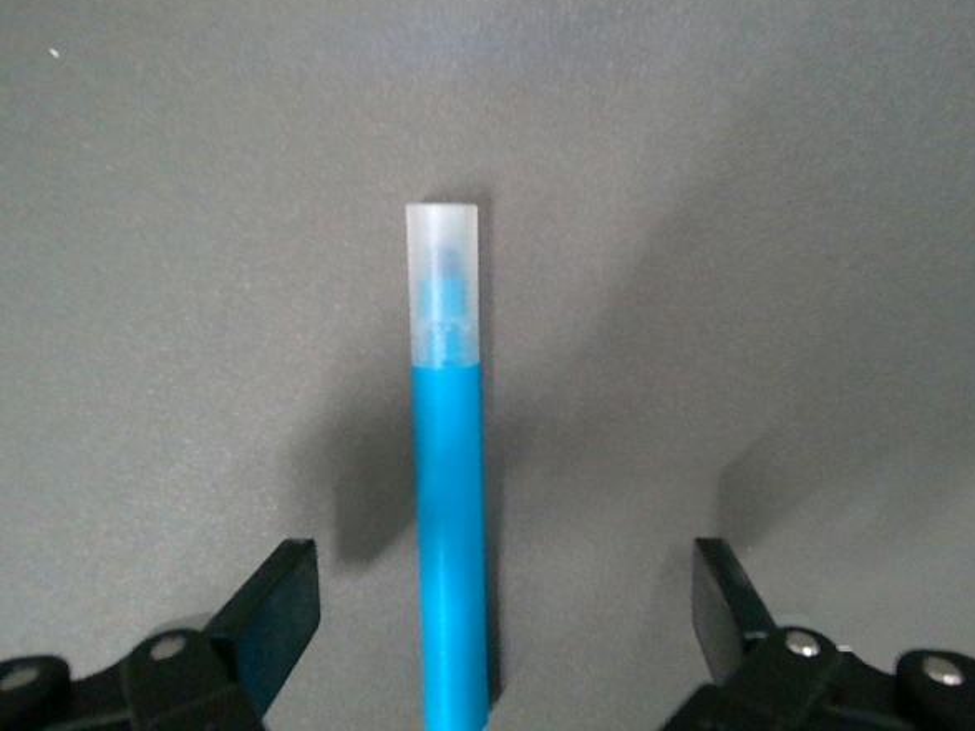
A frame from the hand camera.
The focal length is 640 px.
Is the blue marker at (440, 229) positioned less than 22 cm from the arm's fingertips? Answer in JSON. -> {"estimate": true}
